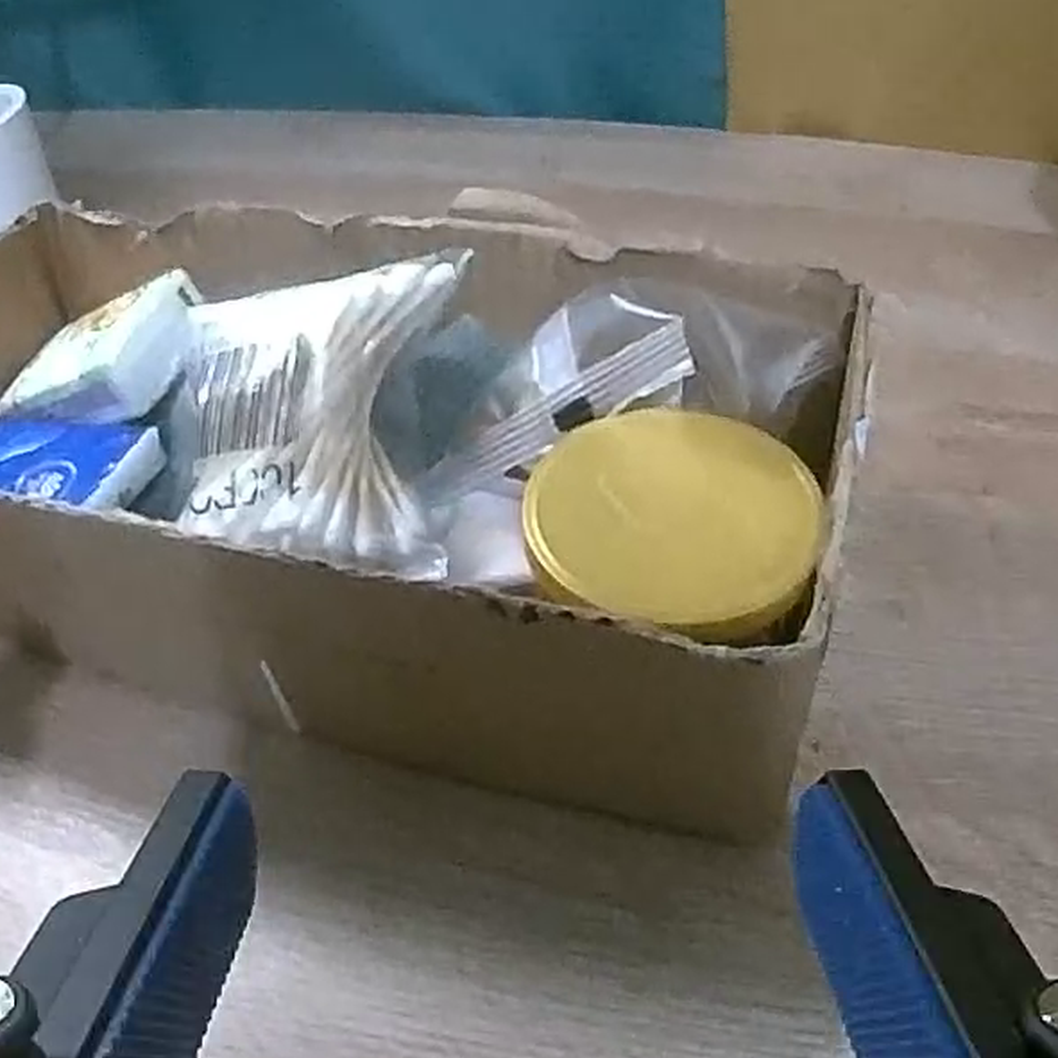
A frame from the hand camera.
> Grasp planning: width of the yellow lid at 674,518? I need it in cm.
5.6 centimeters.
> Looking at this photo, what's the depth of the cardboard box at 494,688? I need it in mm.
202 millimeters.
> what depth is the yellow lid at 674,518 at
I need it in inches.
7.9 inches.
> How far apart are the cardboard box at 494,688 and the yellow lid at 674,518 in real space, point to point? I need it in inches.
1.8 inches.
